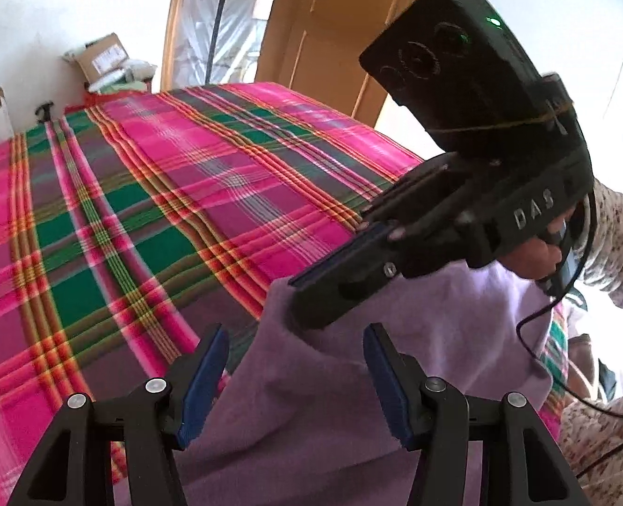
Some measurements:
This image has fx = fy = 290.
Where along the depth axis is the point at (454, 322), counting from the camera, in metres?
0.207 m

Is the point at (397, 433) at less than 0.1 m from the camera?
yes

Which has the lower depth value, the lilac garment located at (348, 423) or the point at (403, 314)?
the lilac garment located at (348, 423)

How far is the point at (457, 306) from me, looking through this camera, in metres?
0.217 m

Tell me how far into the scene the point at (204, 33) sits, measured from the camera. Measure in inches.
50.7 in

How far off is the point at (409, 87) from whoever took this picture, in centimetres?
13.2 cm

